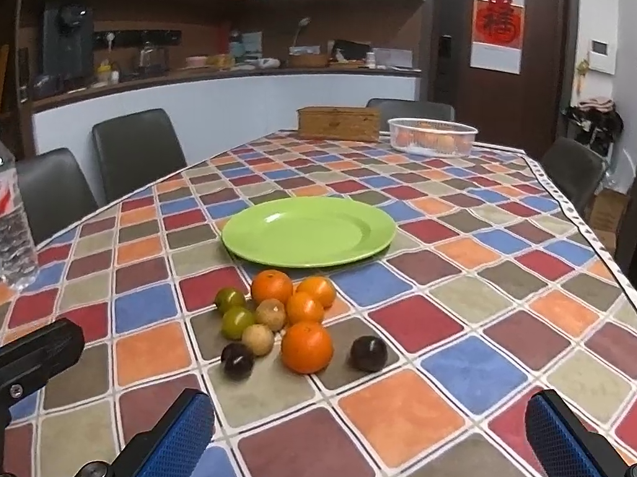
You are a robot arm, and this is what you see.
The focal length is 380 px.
Prompt: Set the gripper width for the orange at (x=307, y=344): how wide is it?
[A] 2.4 cm
[B] 3.9 cm
[C] 6.5 cm
Response: B

Prompt: distance the orange at (x=307, y=344) and the dark fruit at (x=369, y=352)
[A] 2.2 cm
[B] 1.0 cm
[C] 4.7 cm
[D] 0.5 cm
Response: C

Prompt: I'd like to know which is nearer the camera: the green plate or the white basket.
[A] the white basket
[B] the green plate
Response: B

Prompt: Depth estimate for the orange at (x=307, y=344), please.
[A] 27.2 cm
[B] 39.1 cm
Response: A

